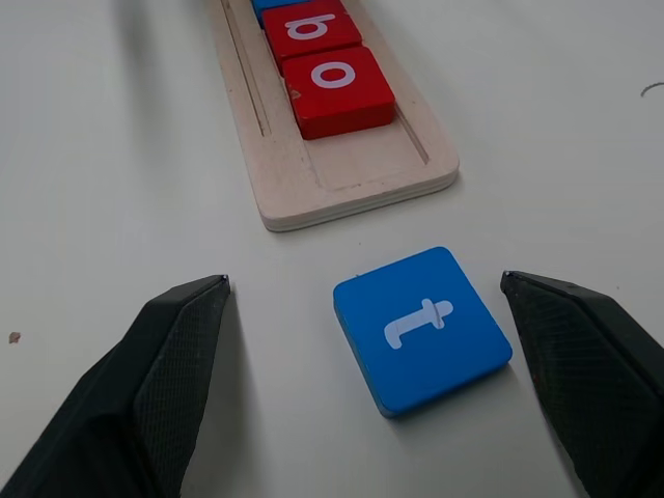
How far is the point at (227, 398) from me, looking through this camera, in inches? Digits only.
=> 3.8
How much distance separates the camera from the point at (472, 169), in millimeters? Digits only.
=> 135
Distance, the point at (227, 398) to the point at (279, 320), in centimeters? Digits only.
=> 2.3
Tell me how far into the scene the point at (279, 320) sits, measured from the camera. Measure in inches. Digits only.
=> 4.2
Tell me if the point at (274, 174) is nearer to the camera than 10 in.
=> Yes
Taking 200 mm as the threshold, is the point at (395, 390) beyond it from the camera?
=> No
